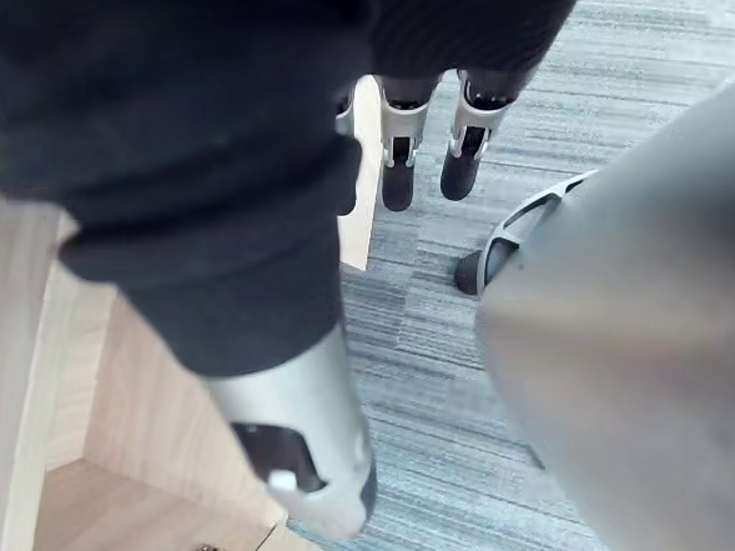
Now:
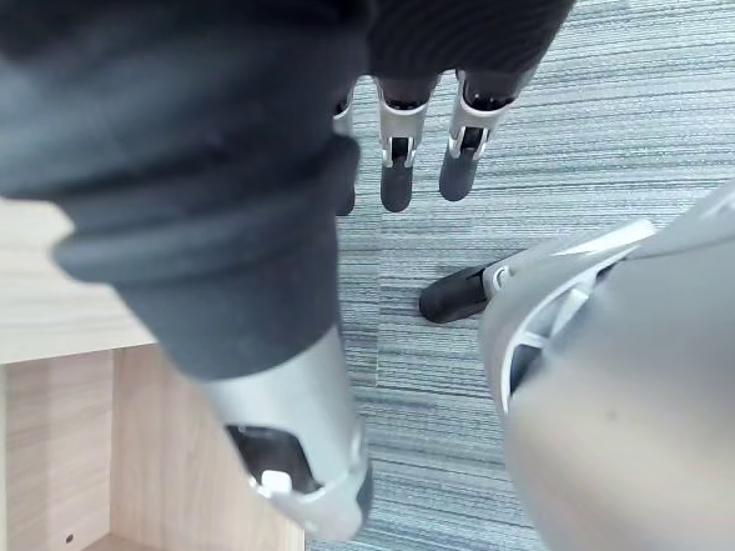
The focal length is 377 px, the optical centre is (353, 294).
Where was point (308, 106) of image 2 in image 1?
on the gripper
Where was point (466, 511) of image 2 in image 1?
[465, 483]
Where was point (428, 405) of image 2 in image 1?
[446, 375]
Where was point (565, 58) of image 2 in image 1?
[643, 57]
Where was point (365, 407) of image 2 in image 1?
[379, 368]
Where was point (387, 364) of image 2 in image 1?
[410, 328]
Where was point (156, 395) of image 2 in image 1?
hidden
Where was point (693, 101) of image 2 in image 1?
out of view
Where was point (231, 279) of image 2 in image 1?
on the gripper
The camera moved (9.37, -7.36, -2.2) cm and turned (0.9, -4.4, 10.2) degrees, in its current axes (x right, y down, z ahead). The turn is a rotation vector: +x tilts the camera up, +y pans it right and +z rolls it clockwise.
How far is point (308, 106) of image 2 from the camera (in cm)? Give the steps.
Match in image 1: it moves with the camera, so can't triangulate
Depth by eye ≈ 4.5 cm
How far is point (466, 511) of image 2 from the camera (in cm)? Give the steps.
Match in image 1: (465, 483)
Lens distortion: small
Without the rotation = (465, 483) rotated by (-0.9, 4.4, -10.2) degrees = (532, 470)
Disparity in x = 532 − 466 = 66 px
Pixels from centre = 532 − 353 = 179 px
Depth = (focal length × move right − pixels from centre × move ahead) / disparity = (377 × 9.37 − 179 × (-2.2)) / 66 = (3532.49 − (-393.8)) / 66 = 3926.29 / 66 = 59.5 cm
